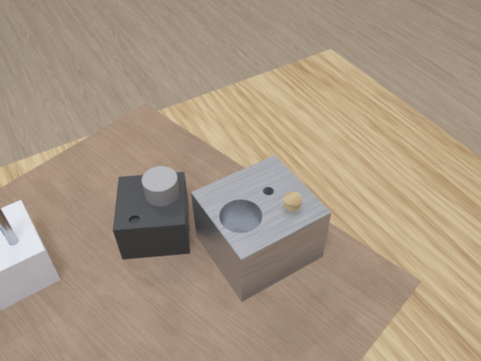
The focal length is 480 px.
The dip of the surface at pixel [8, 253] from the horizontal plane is 0 degrees.
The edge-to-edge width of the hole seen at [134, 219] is 0.010 m.
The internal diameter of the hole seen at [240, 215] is 0.037 m.
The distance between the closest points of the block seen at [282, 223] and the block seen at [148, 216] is 0.007 m.
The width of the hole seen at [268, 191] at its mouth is 0.010 m.
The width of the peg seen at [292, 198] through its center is 0.016 m.
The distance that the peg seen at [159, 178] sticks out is 0.021 m.
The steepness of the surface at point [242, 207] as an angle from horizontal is 90 degrees.
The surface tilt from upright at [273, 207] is 90 degrees.
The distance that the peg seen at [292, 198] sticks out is 0.007 m.
